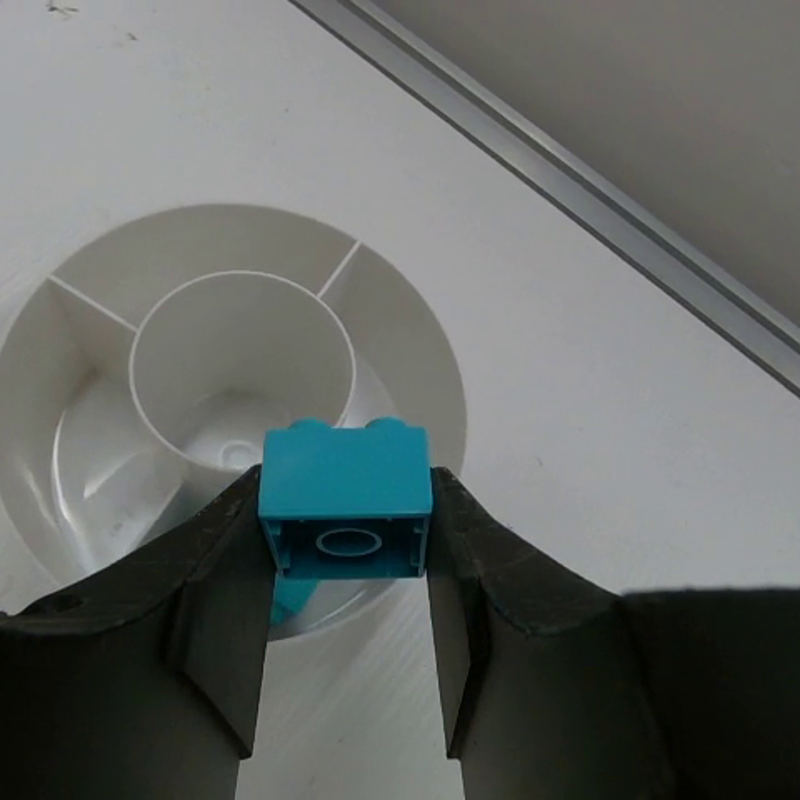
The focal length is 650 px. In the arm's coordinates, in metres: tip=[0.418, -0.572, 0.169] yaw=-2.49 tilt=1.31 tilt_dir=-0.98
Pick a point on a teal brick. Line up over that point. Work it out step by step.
Teal brick: pixel (345, 495)
Where the gripper would land: (349, 480)
Offset right in the image: about -0.005 m
Offset up in the image: about -0.012 m
Image right, in the arm's axes = (cos(yaw), sin(yaw)) = (cos(-2.49), sin(-2.49)) = (-0.795, -0.606)
Image up, in the arm's axes = (-sin(yaw), cos(yaw)) = (0.606, -0.795)
Move = offset right * image right + offset up * image up = -0.005 * (-0.795, -0.606) + (-0.012) * (0.606, -0.795) = (-0.003, 0.013) m
Goal = tip + move = (0.418, -0.572) + (-0.003, 0.013) = (0.415, -0.559) m
Distance to move = sqrt((-0.003)^2 + 0.013^2) = 0.013 m
Already lined up (within 0.02 m)? 0.013 < 0.02, so yes
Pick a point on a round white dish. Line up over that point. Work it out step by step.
Round white dish: pixel (87, 325)
Where the gripper would land: (349, 480)
Offset right in the image: about -0.081 m
Offset up in the image: about 0.074 m
Image right, in the arm's axes = (cos(yaw), sin(yaw)) = (cos(-2.49), sin(-2.49)) = (-0.795, -0.606)
Image up, in the arm's axes = (-sin(yaw), cos(yaw)) = (0.606, -0.795)
Move = offset right * image right + offset up * image up = -0.081 * (-0.795, -0.606) + 0.074 * (0.606, -0.795) = (0.109, -0.010) m
Goal = tip + move = (0.418, -0.572) + (0.109, -0.010) = (0.527, -0.582) m
Distance to move = sqrt(0.109^2 + (-0.010)^2) = 0.109 m
Already lined up (within 0.02 m)? 0.109 >= 0.02, so no
